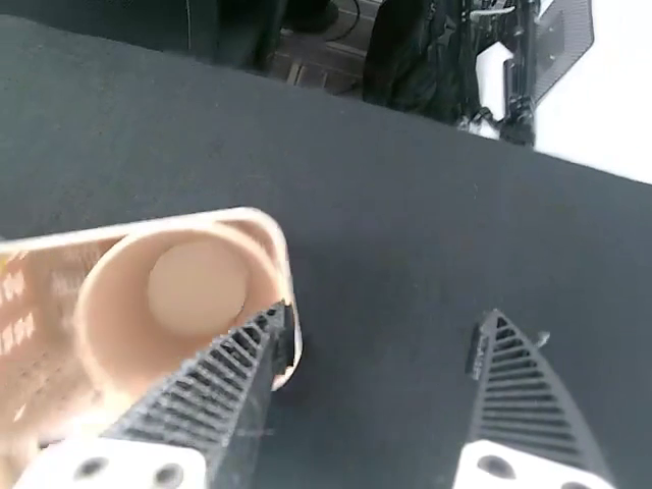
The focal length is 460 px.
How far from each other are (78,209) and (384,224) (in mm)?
228

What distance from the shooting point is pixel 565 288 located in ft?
1.191

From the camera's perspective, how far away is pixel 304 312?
0.333m

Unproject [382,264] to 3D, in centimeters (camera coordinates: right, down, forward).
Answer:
(4.8, 2.0, 35.1)

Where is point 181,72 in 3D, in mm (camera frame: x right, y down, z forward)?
(-114, -136, 384)

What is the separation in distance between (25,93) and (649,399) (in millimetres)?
531

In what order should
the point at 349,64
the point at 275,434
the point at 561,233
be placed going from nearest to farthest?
1. the point at 275,434
2. the point at 561,233
3. the point at 349,64

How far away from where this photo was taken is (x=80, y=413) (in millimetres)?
295

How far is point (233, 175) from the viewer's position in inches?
14.18

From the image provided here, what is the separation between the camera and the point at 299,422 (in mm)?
310

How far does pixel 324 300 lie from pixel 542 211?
0.197m

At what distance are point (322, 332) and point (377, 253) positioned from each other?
2.91 inches

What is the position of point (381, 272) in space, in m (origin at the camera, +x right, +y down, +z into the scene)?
(0.046, 0.026, 0.349)

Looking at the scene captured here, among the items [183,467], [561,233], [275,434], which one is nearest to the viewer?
[183,467]

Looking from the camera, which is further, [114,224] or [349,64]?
[349,64]

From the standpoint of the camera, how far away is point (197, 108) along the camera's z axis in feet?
1.231

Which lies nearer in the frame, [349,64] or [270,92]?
[270,92]

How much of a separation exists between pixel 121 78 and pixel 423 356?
0.320 meters

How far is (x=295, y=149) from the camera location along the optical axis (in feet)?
1.224

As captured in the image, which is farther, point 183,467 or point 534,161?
point 534,161

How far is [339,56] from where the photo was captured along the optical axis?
109.8 centimetres

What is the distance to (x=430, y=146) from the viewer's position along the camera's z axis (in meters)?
0.388

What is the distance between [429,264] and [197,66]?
0.250m
